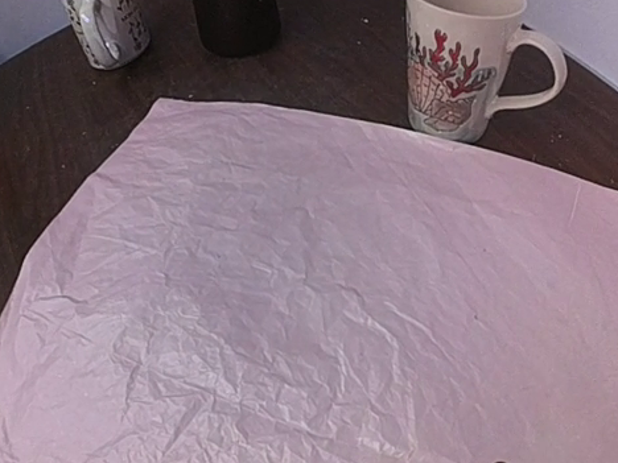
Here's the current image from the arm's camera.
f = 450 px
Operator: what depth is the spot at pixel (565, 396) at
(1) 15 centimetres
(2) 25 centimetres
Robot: 2
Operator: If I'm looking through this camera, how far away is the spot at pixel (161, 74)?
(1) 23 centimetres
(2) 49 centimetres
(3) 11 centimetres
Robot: 2
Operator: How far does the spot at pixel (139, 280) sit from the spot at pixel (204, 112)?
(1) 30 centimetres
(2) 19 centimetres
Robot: 2
